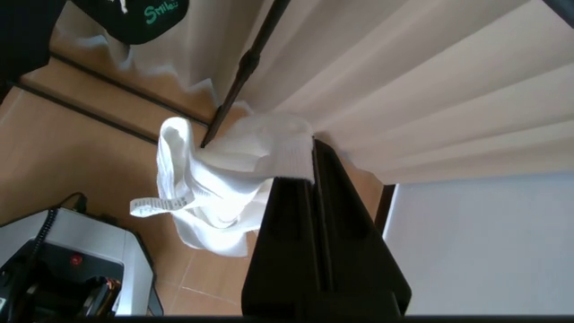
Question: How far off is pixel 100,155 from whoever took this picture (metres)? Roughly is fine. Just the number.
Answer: 1.16

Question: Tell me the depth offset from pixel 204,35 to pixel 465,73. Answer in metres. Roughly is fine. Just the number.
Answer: -0.29

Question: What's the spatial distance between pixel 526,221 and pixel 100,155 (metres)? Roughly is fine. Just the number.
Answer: 1.55

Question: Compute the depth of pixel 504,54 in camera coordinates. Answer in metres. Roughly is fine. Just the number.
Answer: 0.57

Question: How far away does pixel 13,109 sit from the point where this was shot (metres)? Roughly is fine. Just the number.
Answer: 1.08

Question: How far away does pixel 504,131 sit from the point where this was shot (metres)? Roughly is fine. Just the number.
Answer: 0.81

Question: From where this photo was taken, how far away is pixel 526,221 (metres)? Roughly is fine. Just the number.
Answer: 0.93

